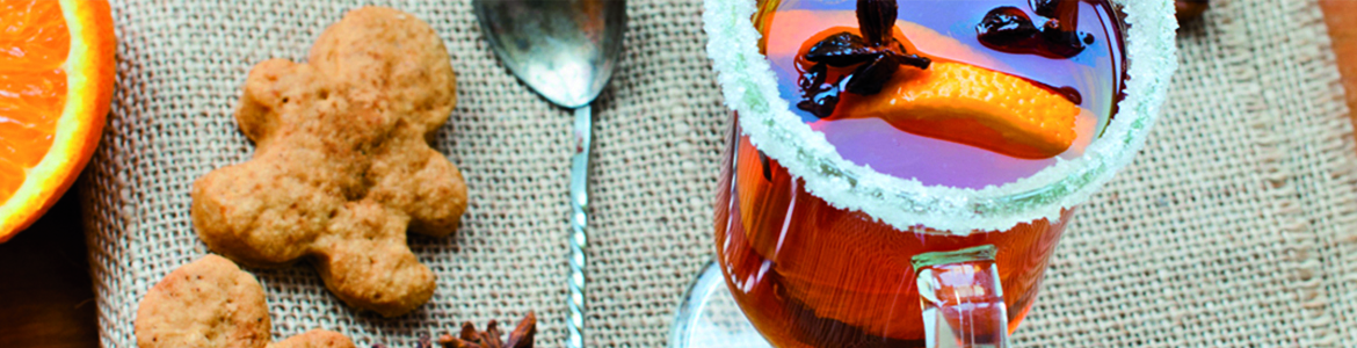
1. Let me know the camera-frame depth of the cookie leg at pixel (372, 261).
Roughly 31.8 cm.
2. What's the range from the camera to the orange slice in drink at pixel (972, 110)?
Around 23.9 cm.
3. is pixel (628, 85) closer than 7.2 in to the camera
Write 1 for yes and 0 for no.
0
